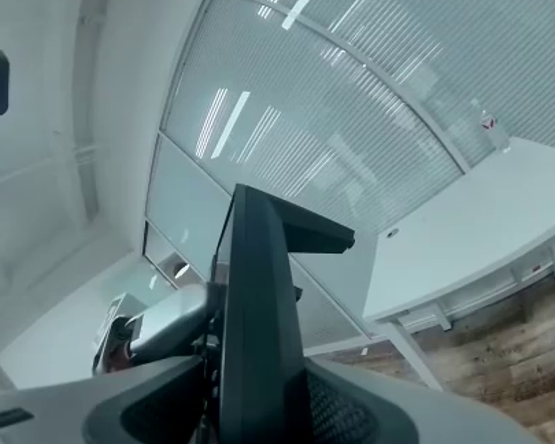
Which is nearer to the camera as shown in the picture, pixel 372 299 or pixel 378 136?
pixel 372 299

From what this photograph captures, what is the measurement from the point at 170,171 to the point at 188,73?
30.75 inches

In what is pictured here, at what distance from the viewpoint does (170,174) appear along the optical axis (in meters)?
1.636

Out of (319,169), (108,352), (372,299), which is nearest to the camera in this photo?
(108,352)

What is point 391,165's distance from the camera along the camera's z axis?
0.975 meters

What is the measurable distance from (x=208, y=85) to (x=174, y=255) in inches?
79.16

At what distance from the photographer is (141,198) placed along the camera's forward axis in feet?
6.326

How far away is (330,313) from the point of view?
1503mm

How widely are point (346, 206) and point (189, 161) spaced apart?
1143 mm

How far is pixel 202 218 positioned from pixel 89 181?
2.015 meters

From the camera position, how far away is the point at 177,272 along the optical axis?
254.8cm

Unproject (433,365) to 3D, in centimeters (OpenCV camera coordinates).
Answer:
(94.2, 77.7, 88.4)

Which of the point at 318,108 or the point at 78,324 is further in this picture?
the point at 78,324

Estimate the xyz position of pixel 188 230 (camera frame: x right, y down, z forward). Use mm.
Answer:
(-834, 67, 1841)

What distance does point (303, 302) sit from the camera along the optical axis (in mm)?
1564

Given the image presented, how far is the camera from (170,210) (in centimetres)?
183.5

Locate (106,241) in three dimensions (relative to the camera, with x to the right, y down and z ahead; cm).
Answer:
(-248.4, 20.0, 243.6)

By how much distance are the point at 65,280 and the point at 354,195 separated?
3355 mm

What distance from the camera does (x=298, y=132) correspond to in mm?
1104

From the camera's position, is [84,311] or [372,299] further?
[84,311]

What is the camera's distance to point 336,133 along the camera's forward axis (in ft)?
3.374

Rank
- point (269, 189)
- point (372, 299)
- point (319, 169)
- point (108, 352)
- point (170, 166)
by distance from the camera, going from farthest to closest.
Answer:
1. point (170, 166)
2. point (269, 189)
3. point (319, 169)
4. point (372, 299)
5. point (108, 352)

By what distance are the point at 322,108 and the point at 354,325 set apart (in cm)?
146.9
